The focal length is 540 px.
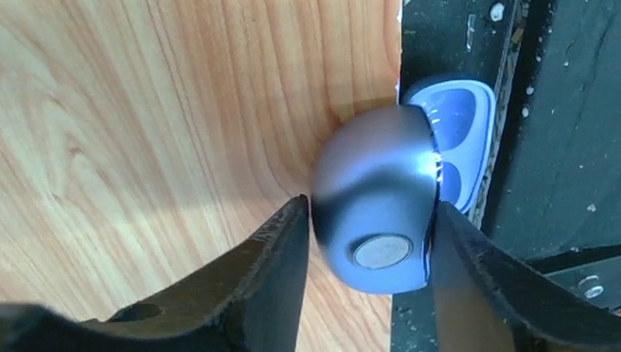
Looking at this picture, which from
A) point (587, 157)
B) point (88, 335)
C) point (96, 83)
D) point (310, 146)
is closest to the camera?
point (88, 335)

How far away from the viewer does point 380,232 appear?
13.4 centimetres

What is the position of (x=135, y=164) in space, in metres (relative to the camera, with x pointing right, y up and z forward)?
(-0.044, 0.003, 0.140)

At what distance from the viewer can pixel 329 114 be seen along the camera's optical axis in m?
0.14

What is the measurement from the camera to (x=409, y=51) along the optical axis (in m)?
0.15

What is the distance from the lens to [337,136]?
0.14 m

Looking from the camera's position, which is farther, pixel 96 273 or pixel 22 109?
pixel 96 273

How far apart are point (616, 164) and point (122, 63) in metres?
0.16

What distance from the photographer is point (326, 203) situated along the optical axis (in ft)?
0.45

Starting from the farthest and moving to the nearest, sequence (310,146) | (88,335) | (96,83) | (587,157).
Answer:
(587,157)
(310,146)
(96,83)
(88,335)

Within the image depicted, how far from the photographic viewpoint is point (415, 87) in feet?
0.47

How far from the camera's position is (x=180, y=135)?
0.445ft

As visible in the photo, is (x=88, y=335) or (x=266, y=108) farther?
(x=266, y=108)

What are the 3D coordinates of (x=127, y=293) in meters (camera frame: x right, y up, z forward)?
(-0.058, -0.038, 0.182)

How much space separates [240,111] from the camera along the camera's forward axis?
0.13 m

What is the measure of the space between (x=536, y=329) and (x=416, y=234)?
0.07 metres

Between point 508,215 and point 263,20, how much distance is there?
0.388 ft

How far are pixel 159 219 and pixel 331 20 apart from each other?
77 millimetres

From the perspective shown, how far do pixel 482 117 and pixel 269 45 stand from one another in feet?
0.22

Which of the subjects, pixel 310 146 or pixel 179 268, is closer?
pixel 310 146

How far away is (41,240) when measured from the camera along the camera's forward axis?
156 mm

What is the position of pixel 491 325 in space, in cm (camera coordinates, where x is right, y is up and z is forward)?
(2.5, -2.0, 7.1)

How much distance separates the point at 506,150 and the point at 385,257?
0.06 m
